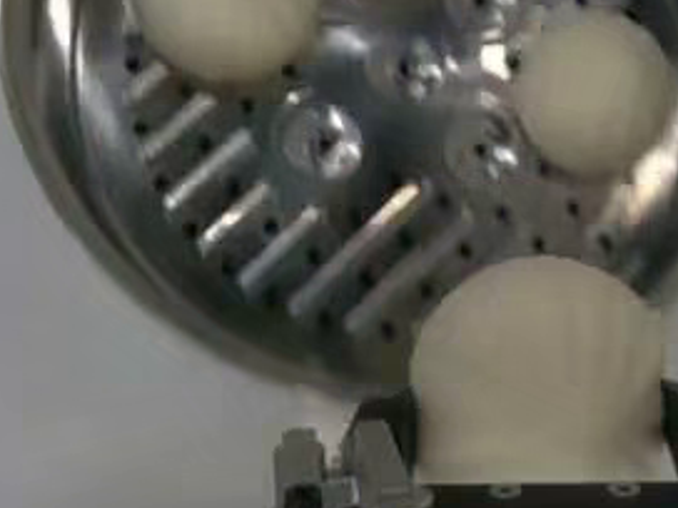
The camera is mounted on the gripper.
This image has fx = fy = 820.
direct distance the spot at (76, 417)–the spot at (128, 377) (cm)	3.5
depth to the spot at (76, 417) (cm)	51.0
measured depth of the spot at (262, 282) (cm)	37.0
